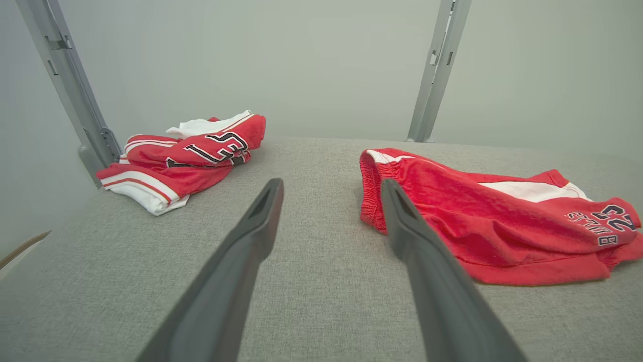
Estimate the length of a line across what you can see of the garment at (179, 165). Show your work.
True size ≈ 22.6 cm
Edges: (103, 185), (259, 146)
Size in the image = √((259 − 103)² + (185 − 146)²) = 161 px
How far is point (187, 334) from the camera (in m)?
0.052
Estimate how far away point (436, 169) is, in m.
0.270
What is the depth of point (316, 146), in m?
0.442
